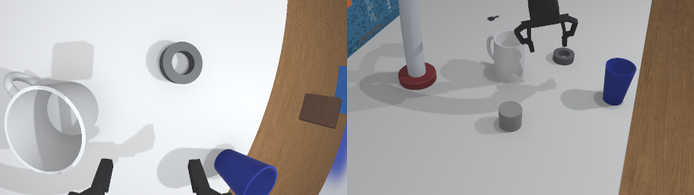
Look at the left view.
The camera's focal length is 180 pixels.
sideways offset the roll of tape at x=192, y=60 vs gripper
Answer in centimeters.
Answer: Right: 5.7cm
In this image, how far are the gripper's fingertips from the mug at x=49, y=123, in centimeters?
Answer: 15.0cm
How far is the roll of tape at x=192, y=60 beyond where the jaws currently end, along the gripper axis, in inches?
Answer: 5.0in
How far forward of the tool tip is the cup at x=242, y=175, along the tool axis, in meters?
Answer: 0.026m
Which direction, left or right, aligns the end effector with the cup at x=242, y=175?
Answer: Right
